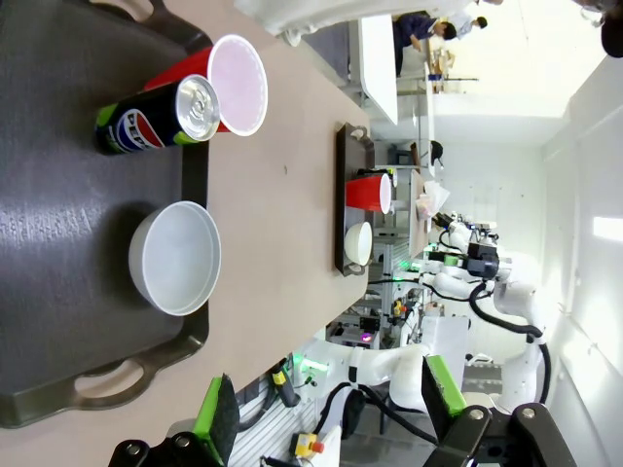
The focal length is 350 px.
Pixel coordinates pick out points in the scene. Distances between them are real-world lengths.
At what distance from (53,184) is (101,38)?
0.150 meters

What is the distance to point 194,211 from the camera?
1.152 feet

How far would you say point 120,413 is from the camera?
306 millimetres

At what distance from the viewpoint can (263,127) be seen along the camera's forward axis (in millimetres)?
546

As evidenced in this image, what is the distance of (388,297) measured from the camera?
246.5 cm

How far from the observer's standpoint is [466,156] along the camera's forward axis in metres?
4.256

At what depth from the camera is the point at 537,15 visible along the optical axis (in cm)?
282.9

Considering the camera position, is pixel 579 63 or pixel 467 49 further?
pixel 467 49

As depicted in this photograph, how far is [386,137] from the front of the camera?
4442mm

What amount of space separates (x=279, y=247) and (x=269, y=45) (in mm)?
356

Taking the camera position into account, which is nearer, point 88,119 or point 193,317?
point 88,119

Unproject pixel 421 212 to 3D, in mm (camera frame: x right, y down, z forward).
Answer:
(801, -190, 2465)

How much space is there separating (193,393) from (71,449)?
19.3 centimetres

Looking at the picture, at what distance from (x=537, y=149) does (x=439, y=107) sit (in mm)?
1525

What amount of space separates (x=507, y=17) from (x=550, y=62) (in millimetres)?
724

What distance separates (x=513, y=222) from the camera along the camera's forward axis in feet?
13.043

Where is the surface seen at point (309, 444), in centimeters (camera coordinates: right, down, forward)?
(-0.7, 67.1, 102.0)

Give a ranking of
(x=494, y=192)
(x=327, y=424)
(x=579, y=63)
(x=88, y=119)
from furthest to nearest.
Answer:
1. (x=494, y=192)
2. (x=579, y=63)
3. (x=327, y=424)
4. (x=88, y=119)

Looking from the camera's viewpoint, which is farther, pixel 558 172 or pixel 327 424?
pixel 558 172

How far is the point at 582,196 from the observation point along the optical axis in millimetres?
2777

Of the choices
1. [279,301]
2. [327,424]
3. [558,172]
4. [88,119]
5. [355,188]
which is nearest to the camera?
[88,119]

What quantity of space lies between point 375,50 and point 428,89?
95.36 inches

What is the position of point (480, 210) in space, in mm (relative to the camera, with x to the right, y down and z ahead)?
(2168, -362, 4167)
